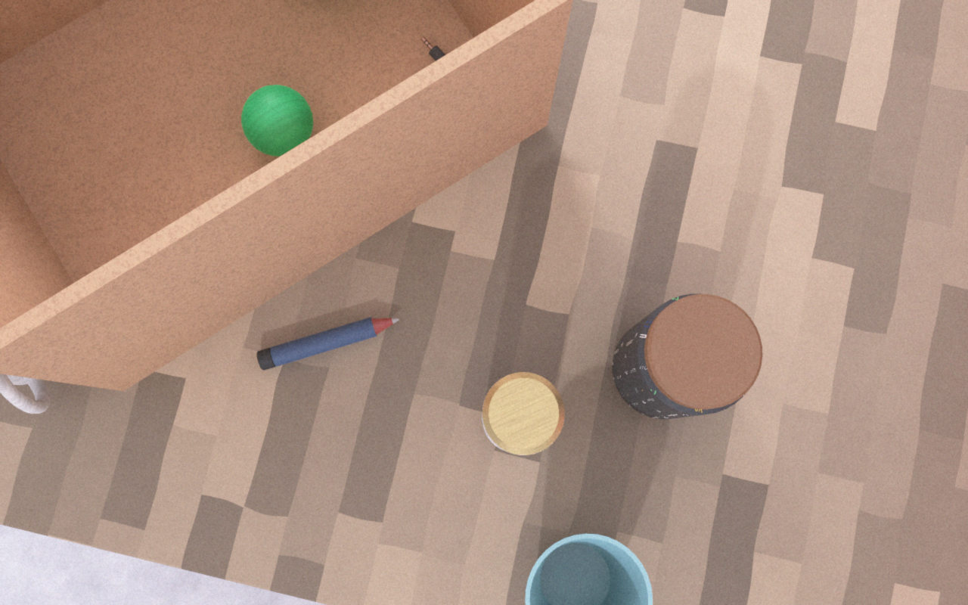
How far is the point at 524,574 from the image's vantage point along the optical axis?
698mm

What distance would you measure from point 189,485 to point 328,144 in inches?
12.94

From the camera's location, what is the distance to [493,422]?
1.909ft

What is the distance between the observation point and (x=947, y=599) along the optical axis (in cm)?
69.5

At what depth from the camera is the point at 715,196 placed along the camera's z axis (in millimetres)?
743

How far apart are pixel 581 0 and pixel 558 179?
0.515ft

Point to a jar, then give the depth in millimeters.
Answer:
(688, 358), 578 millimeters

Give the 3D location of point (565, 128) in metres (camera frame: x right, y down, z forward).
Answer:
(0.067, -0.143, 0.751)

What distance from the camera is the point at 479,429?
71.4 centimetres

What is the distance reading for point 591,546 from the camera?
689 millimetres

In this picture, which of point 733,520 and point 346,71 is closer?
point 733,520

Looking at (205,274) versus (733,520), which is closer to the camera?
(205,274)

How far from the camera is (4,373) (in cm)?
53.7

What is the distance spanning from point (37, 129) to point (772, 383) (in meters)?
0.628

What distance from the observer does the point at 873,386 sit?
72.0 centimetres

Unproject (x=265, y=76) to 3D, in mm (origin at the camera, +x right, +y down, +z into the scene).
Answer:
(-180, -187, 754)

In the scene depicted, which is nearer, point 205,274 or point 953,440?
point 205,274

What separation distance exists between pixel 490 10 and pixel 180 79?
271 millimetres

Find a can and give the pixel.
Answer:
(522, 414)
